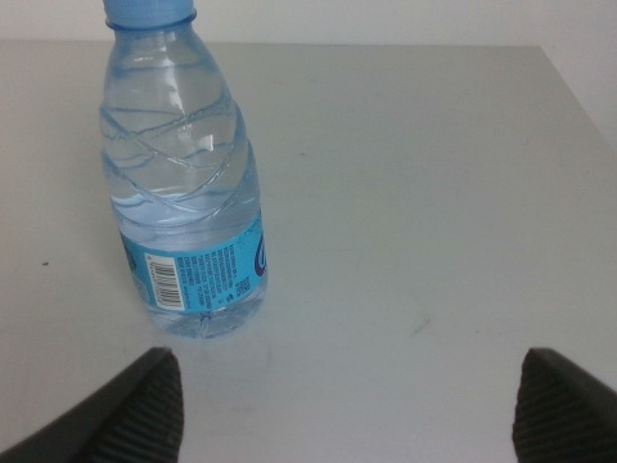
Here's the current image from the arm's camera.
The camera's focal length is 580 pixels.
In camera coordinates, the spot at pixel [478, 205] has a depth of 38 cm.
Along the depth axis, the spot at pixel [500, 297] lies beyond the spot at pixel [471, 390] by 5 cm.
The spot at pixel [253, 269] appears at a camera distance of 28 cm.
The segment joining the spot at pixel [241, 387] and the spot at pixel [384, 90] has a length of 34 cm.
The scene depth at the spot at pixel [241, 387] is 26 cm.
The spot at pixel [552, 55] appears at a camera distance of 62 cm.
Looking through the camera, the spot at pixel [384, 90] is about 52 cm away.
